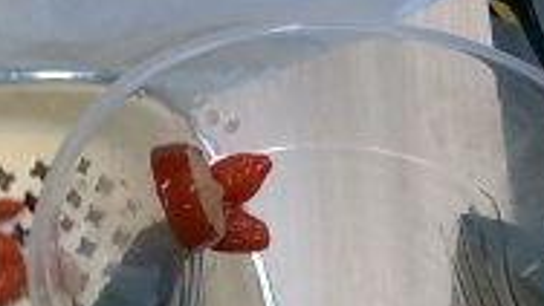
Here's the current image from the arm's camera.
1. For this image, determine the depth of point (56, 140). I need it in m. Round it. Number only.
0.21
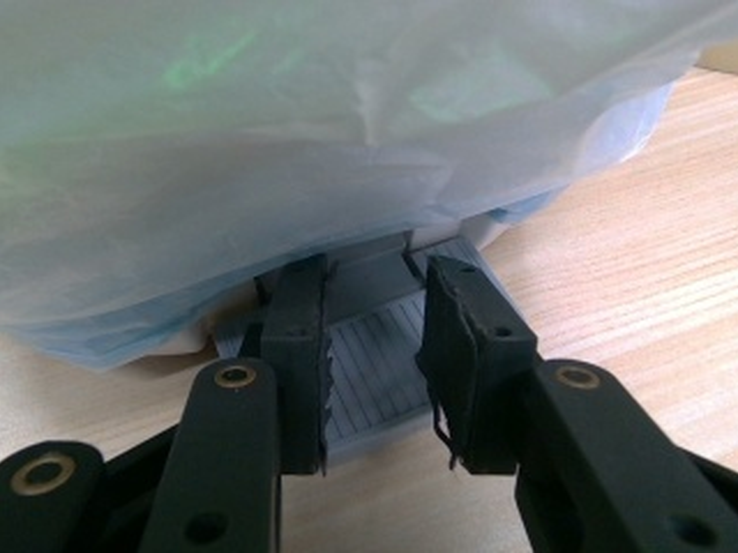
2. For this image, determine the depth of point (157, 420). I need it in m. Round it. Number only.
0.11
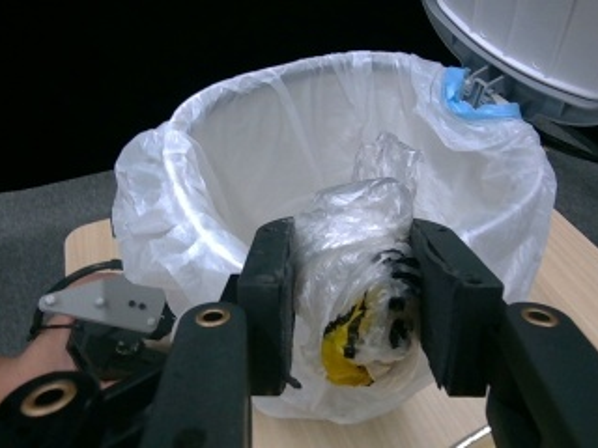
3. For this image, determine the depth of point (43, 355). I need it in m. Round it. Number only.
0.29
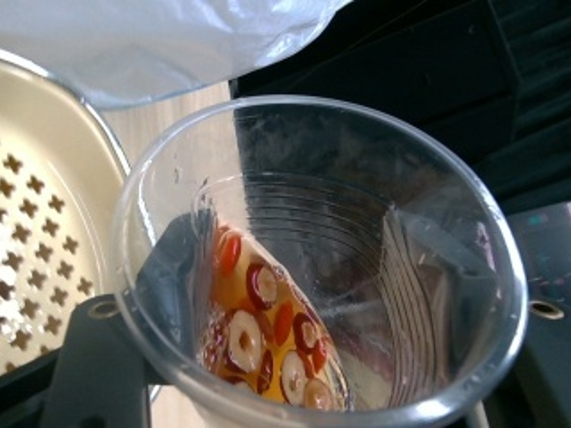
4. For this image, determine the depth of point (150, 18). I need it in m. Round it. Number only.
0.14
